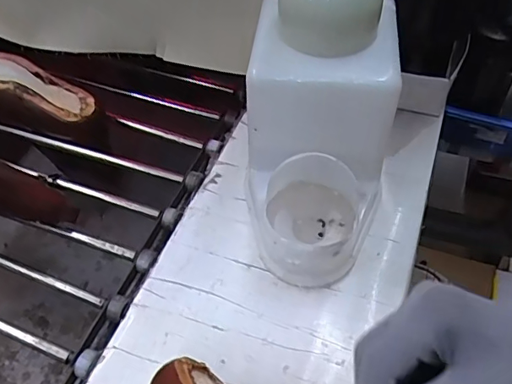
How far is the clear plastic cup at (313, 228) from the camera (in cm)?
48.4
